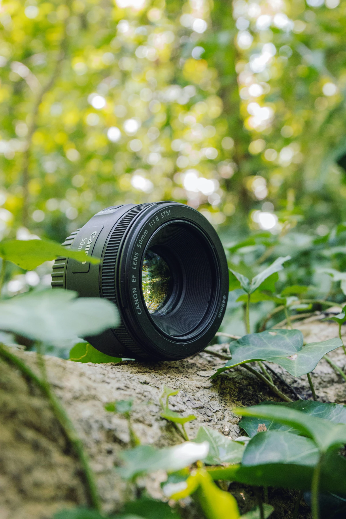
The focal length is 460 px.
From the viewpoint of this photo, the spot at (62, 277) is 20.5cm away.
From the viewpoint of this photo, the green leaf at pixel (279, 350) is 18.4cm away.
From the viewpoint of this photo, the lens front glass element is 22.0cm away.
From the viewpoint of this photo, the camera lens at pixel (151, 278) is 21.7cm away.
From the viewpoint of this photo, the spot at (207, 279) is 22.2cm away.
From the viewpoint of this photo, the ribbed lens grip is 18.4cm away.
